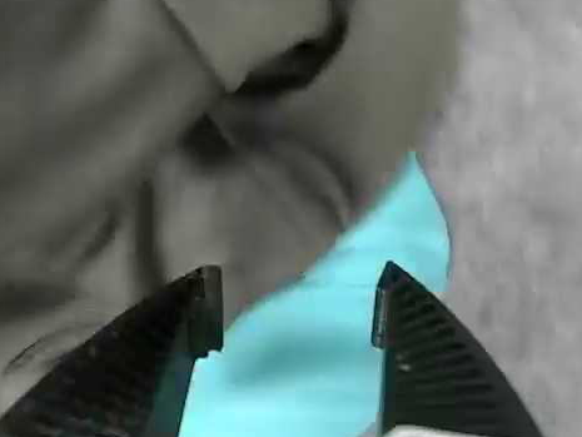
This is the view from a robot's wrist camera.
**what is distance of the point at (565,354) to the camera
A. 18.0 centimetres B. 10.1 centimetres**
A. 18.0 centimetres

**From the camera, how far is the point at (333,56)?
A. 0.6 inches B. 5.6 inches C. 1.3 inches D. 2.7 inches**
B. 5.6 inches

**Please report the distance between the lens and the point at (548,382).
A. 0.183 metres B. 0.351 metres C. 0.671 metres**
A. 0.183 metres

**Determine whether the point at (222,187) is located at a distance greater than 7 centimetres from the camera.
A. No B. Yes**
B. Yes

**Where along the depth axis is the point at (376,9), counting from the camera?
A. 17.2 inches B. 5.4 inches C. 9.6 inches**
B. 5.4 inches

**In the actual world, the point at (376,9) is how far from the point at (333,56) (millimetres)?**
15 millimetres

